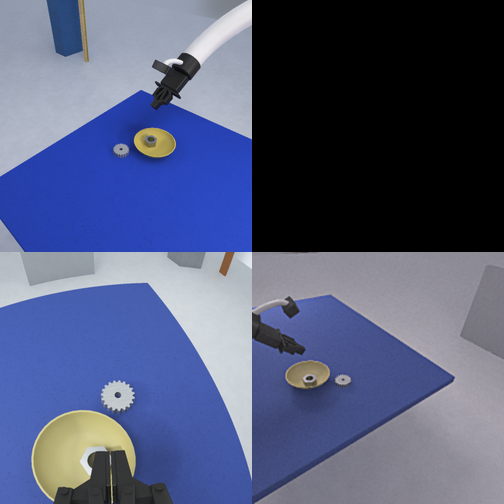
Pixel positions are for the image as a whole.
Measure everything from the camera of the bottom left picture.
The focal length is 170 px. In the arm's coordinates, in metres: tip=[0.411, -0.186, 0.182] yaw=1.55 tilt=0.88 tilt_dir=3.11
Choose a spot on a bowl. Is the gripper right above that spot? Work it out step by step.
Bowl: pixel (70, 446)
Where the gripper would land if lowered straight down: (109, 467)
Error right in the picture ~ -0.056 m
Error up in the picture ~ 0.033 m
Picture right, in the arm's axes = (cos(yaw), sin(yaw)) = (cos(1.55), sin(1.55)) = (0.021, 1.000)
Picture up, in the arm's axes = (-sin(yaw), cos(yaw)) = (-1.000, 0.021)
Move = error right * picture right + error up * picture up = -0.056 * (0.021, 1.000) + 0.033 * (-1.000, 0.021) = (-0.034, -0.055) m
Goal = tip + move = (0.411, -0.186) + (-0.034, -0.055) = (0.377, -0.241) m
Length of the move = sqrt((-0.034)**2 + (-0.055)**2) = 0.065 m
Lined up (within 0.02 m)? 0.065 >= 0.02, so no
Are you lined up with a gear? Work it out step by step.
Gear: pixel (117, 391)
Where the gripper would land if lowered straight down: (109, 467)
Error right in the picture ~ 0.019 m
Error up in the picture ~ 0.117 m
Picture right, in the arm's axes = (cos(yaw), sin(yaw)) = (cos(1.55), sin(1.55)) = (0.021, 1.000)
Picture up, in the arm's axes = (-sin(yaw), cos(yaw)) = (-1.000, 0.021)
Move = error right * picture right + error up * picture up = 0.019 * (0.021, 1.000) + 0.117 * (-1.000, 0.021) = (-0.117, 0.021) m
Goal = tip + move = (0.411, -0.186) + (-0.117, 0.021) = (0.294, -0.165) m
Length of the move = sqrt((-0.117)**2 + 0.021**2) = 0.119 m
Lined up (within 0.02 m)? 0.119 >= 0.02, so no
